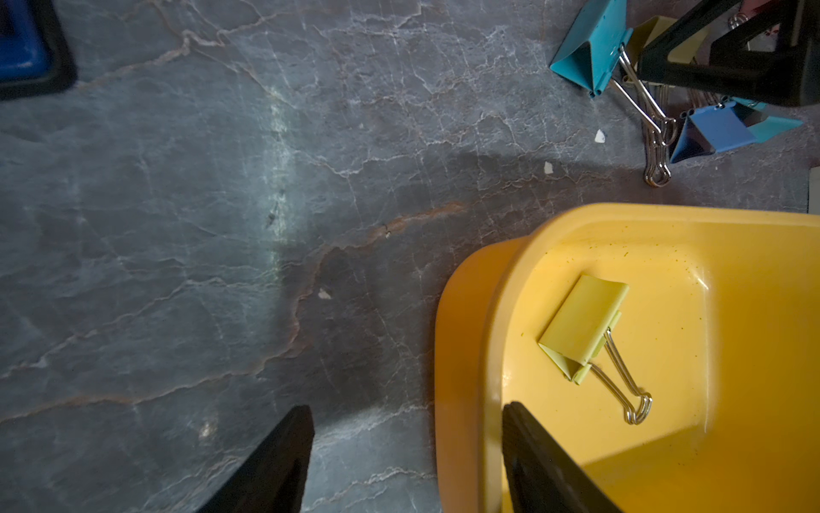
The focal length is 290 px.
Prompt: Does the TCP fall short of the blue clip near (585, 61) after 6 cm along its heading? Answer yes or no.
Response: yes

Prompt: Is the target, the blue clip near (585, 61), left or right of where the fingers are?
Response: Should be right.

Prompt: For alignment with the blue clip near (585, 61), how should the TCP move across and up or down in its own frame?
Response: Go 10.8 cm to the right and 10.7 cm up.

